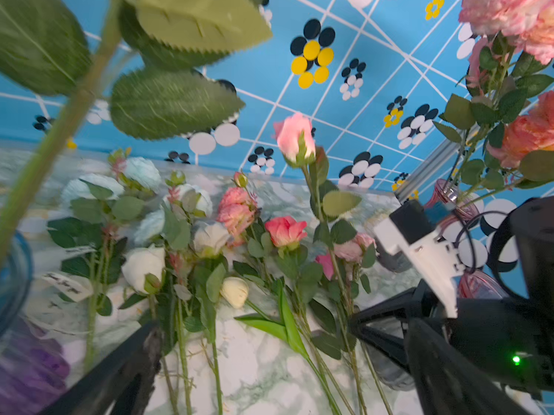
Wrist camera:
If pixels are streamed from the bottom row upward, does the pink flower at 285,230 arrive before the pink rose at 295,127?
yes
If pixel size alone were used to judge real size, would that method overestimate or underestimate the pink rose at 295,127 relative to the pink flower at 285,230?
overestimate
